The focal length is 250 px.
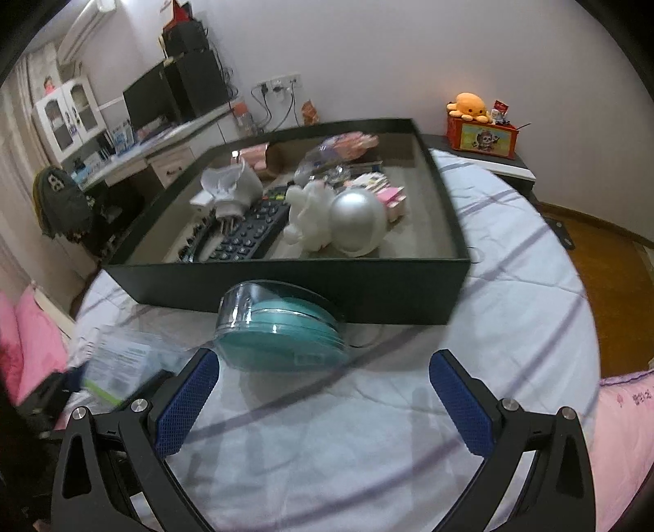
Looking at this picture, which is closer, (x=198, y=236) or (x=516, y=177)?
(x=198, y=236)

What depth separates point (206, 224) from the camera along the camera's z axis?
23.8cm

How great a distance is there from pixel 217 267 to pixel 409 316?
4.34 inches

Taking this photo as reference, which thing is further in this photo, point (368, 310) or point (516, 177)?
point (516, 177)

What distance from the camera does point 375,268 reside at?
110mm

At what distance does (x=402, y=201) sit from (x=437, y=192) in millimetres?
39

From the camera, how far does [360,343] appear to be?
0.144m

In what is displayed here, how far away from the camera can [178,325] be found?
0.177 metres

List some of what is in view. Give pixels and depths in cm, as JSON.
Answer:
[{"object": "striped white cloth", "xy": [511, 307], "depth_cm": 13.3}, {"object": "silver ball", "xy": [358, 221], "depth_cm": 15.9}, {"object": "dark green tray", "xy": [402, 290], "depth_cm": 11.9}, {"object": "remote", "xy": [245, 233], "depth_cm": 20.2}]

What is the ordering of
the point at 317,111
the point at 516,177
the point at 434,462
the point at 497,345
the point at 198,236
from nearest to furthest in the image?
the point at 434,462 < the point at 497,345 < the point at 198,236 < the point at 516,177 < the point at 317,111

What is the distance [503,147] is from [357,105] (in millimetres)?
755

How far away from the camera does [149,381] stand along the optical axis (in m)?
0.107

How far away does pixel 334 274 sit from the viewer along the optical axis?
4.61 inches

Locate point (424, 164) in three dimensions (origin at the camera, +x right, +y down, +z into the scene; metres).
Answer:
(0.092, -0.104, 0.197)

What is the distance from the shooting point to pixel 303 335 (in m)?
0.112

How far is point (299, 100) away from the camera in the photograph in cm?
109.4

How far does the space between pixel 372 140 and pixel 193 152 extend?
1.009 metres

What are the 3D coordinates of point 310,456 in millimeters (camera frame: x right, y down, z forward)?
(-6, 89, 106)
